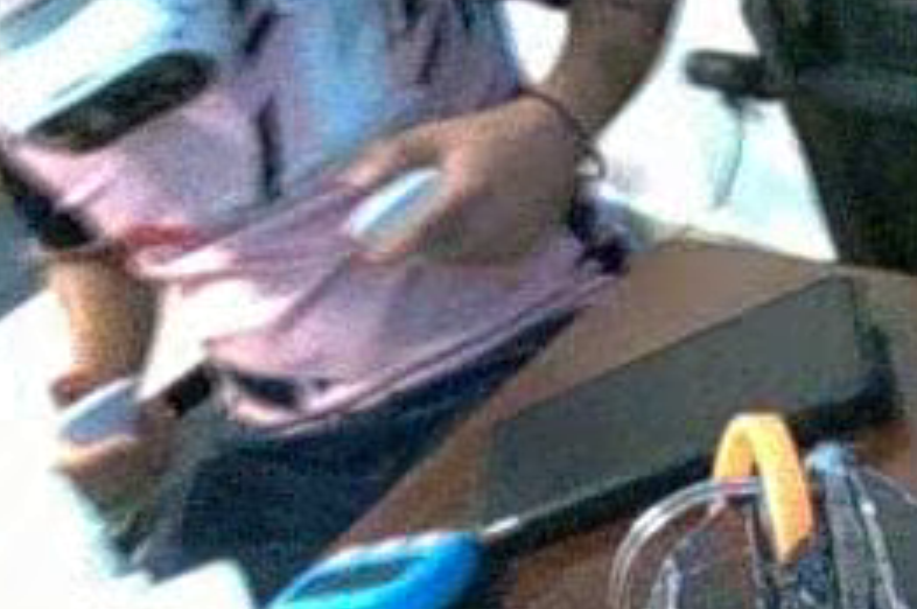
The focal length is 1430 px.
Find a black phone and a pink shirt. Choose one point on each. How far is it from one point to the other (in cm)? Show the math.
Black phone: at (726, 365), depth ~ 52.4 cm
Pink shirt: at (267, 285), depth ~ 98.8 cm
Offset in the image plane ~ 29.3 cm
Depth offset = 98.8 - 52.4 = 46.4 cm
Total distance = sqrt(offset in the image plane**2 + depth offset**2) = sqrt(29.3**2 + 46.4**2) = 54.9 cm
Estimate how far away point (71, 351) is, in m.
1.109
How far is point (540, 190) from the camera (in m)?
0.892
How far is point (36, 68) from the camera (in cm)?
88.9
